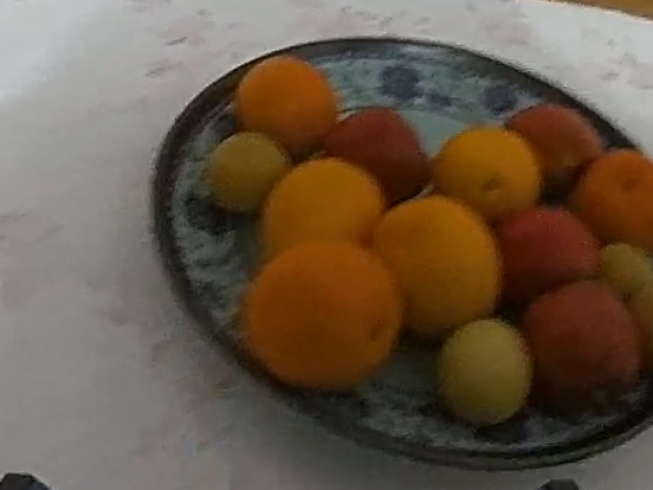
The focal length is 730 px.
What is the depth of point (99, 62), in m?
0.278
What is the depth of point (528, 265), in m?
0.183
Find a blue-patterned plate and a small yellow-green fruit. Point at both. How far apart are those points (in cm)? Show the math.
Blue-patterned plate: pixel (450, 90), depth ≈ 26.5 cm
Small yellow-green fruit: pixel (246, 165), depth ≈ 20.4 cm
Gap across the image ≈ 8.4 cm
Depth gap = 26.5 - 20.4 = 6.1 cm
Distance = √(gap across the image² + depth gap²) = √(8.4² + 6.1²) = 10.4 cm
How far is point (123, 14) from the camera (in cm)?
30.6
